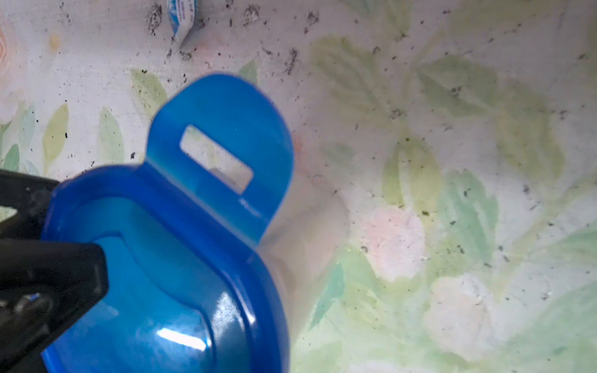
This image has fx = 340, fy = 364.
Depth order question: does the surface at (257, 323) come after the surface at (317, 196) going away from the camera? Answer yes or no. No.
Estimate the distance that separates the surface at (455, 112) and the surface at (324, 201). About 75 mm.
So how far is the surface at (257, 323) from the surface at (373, 314)? About 154 mm.
what is distance of the surface at (45, 334) to the camera About 73 mm.
How far off is the surface at (455, 112) from whoever took this picture? About 198 mm.
please estimate depth for the surface at (242, 36) About 215 mm.
